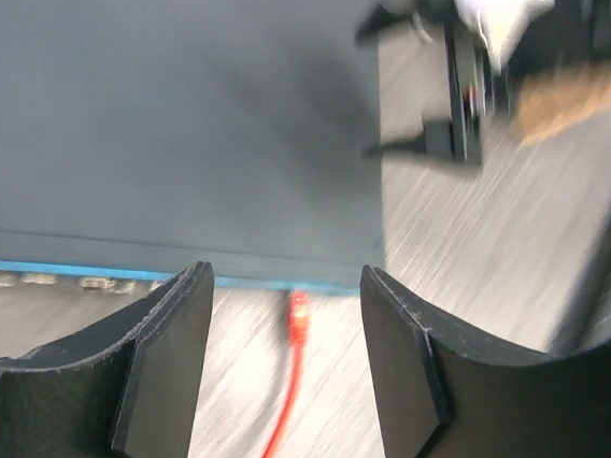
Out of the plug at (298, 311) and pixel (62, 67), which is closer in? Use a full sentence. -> Of pixel (62, 67) and the plug at (298, 311), the one nearer the lens is pixel (62, 67).
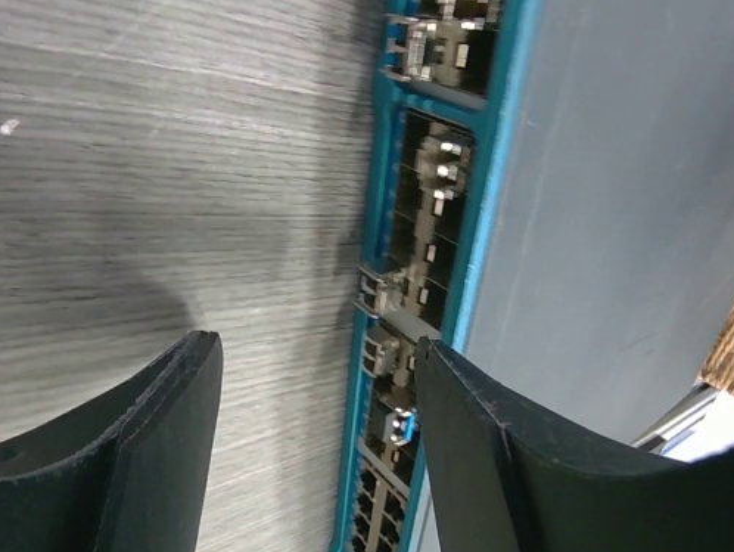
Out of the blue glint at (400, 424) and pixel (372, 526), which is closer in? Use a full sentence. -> Of pixel (372, 526) and the blue glint at (400, 424), the one nearer the lens is the blue glint at (400, 424).
